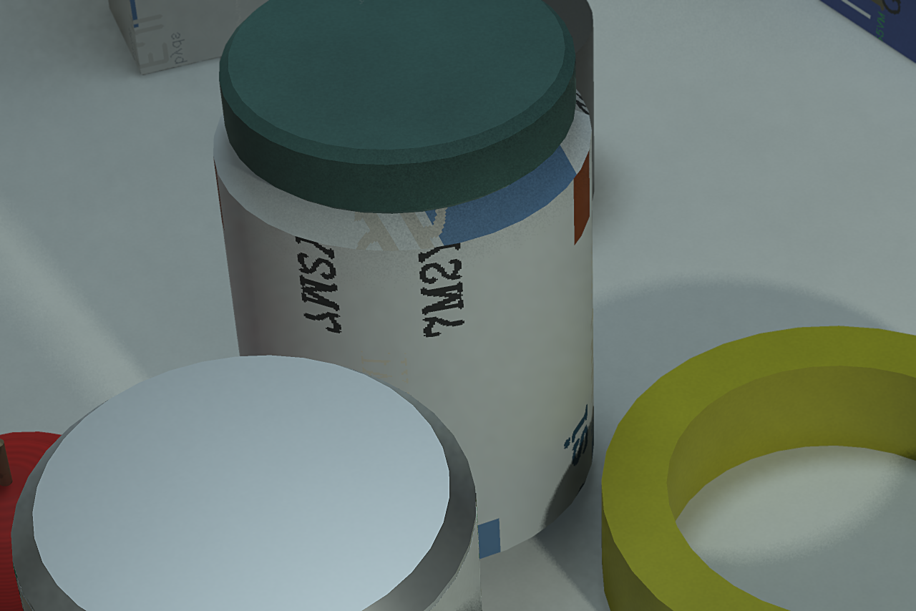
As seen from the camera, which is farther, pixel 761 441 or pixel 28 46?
pixel 28 46

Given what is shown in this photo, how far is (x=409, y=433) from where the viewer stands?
387 mm

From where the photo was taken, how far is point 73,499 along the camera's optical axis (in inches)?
14.89

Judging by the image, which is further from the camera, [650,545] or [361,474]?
[650,545]

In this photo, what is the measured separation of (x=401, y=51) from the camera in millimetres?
469

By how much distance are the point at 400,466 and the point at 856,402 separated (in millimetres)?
179

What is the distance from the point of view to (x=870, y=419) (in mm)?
533

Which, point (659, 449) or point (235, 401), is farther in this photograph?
point (659, 449)

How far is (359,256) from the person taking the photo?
45.5cm

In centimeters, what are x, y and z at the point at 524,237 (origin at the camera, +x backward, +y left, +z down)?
(-46.2, -1.3, -1.3)

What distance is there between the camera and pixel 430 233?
17.85 inches

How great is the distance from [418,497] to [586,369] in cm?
13.7

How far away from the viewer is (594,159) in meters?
0.628

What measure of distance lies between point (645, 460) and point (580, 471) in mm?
21

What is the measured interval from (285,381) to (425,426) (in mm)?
26

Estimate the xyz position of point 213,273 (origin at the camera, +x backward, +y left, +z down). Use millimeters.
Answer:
(-597, 61, -8)

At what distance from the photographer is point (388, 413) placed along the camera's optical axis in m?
0.391
